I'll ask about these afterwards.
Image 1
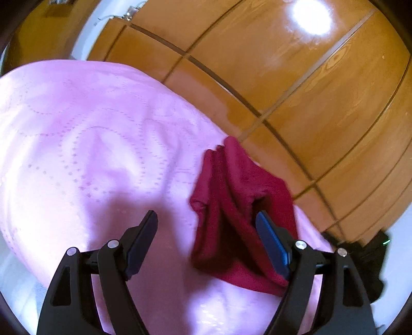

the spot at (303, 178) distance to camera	61.4 cm
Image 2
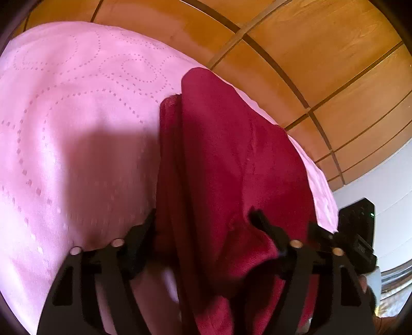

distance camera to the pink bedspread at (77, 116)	9.6 cm
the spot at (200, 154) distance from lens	10.6 cm
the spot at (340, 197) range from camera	105.5 cm
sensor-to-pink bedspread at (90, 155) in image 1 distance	14.2 cm
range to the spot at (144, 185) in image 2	11.9 cm
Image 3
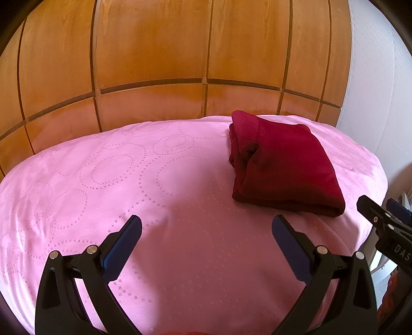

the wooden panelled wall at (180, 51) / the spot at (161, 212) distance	48.8 cm
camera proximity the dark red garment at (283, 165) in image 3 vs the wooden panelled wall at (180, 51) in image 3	the dark red garment
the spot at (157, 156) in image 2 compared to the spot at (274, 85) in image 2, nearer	the spot at (157, 156) in image 2
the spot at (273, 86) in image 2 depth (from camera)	42.2 cm
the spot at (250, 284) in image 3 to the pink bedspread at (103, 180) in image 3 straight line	29.5 cm
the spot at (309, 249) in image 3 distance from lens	6.6 cm
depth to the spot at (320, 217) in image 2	40.1 cm
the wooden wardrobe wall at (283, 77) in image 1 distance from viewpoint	43.5 cm
